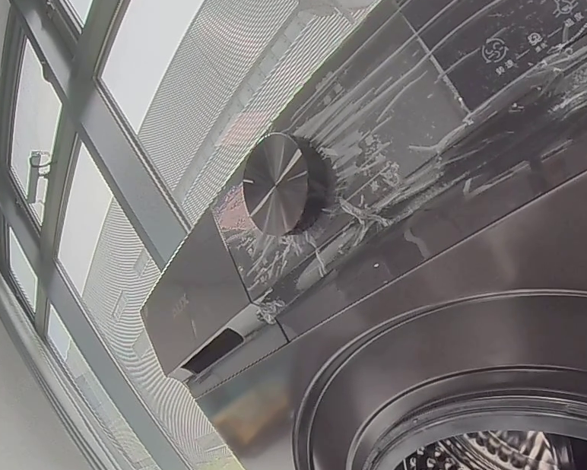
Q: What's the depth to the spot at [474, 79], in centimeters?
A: About 16.3 cm.
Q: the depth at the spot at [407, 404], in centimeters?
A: Around 24.5 cm.
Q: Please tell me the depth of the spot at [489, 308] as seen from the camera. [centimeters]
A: Roughly 18.9 cm.
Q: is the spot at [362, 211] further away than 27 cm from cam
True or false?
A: false
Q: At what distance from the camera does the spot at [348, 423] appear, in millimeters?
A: That's 284 mm.
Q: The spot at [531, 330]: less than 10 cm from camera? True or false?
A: false
